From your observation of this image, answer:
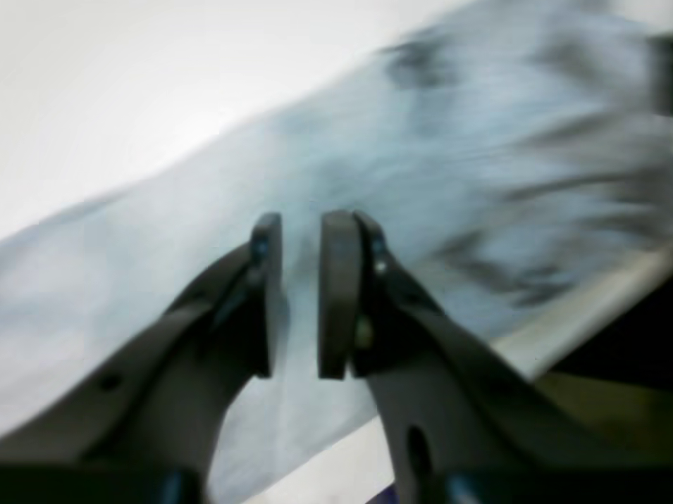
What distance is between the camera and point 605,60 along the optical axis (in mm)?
299

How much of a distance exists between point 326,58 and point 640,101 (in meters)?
0.257

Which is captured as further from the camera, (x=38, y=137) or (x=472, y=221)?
(x=472, y=221)

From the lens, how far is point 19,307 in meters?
0.161

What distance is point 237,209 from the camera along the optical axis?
0.198m

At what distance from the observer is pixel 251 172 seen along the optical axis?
202 millimetres

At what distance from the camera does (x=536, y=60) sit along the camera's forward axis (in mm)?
277

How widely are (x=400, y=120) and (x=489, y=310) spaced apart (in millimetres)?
133

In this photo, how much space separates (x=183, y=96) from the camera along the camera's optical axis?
0.192 m

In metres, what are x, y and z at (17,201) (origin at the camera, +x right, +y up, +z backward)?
(-0.143, 0.023, -0.163)

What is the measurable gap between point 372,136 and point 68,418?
0.682 feet

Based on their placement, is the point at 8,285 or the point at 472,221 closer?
the point at 8,285

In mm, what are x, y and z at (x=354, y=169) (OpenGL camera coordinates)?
(10, 48, -224)

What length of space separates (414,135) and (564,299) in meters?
0.159

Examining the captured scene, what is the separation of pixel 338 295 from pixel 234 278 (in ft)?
0.085

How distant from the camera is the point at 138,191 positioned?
0.598 ft

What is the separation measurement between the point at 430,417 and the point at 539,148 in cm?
25.1

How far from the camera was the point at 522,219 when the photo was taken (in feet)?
0.859

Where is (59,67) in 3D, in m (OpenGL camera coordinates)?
(-0.130, 0.087, -0.172)

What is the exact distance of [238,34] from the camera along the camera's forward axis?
20.4 centimetres

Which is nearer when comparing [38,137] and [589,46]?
[38,137]
